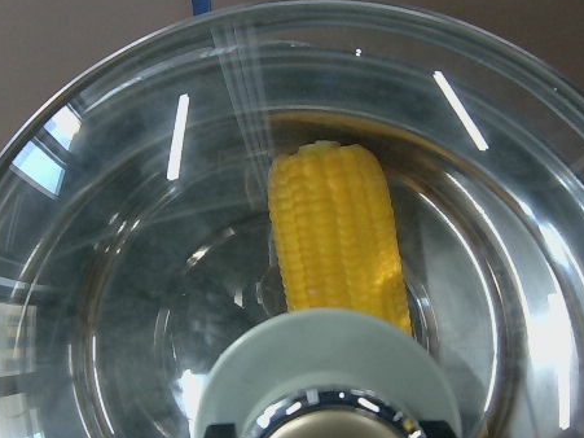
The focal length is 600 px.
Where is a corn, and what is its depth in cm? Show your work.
Location: (332, 213)
Opposite edges: (277, 251), (396, 232)
Apparent size = √((396 − 277)² + (251 − 232)²) = 121 px
Real size ≈ 4.8 cm
Distance = focal length × real size / apparent size = 600 × 4.8 / 121 = 23.8 cm
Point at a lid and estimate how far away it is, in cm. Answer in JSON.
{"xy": [113, 259], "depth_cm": 26.0}
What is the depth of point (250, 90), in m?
0.227
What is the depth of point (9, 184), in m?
0.203
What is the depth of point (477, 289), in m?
0.273
